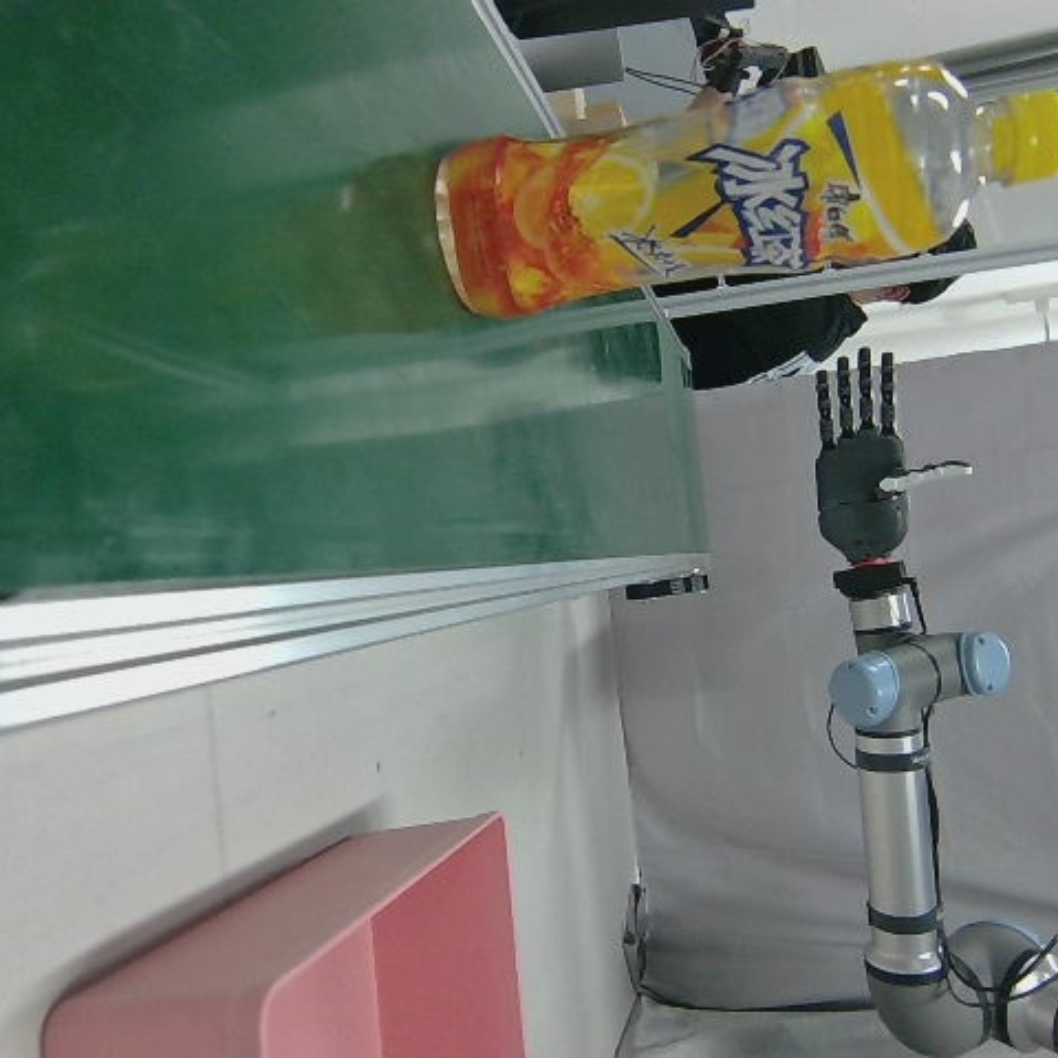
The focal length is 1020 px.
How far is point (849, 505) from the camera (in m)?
1.335
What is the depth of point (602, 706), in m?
1.585
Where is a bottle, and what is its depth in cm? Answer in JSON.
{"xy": [854, 166], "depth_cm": 36.2}
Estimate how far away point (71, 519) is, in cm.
16.8
